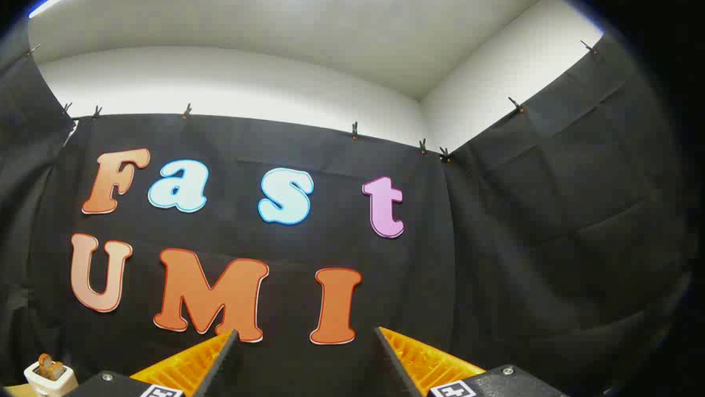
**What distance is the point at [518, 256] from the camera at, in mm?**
Estimated at 931 mm.

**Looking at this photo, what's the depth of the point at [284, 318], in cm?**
69.8 cm.

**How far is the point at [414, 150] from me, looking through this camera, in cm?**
About 134.5 cm from the camera.

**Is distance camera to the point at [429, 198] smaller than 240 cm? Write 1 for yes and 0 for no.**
1

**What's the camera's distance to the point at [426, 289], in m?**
About 0.979 m from the camera.

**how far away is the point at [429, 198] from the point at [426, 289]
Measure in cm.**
Approximately 48.5 cm.

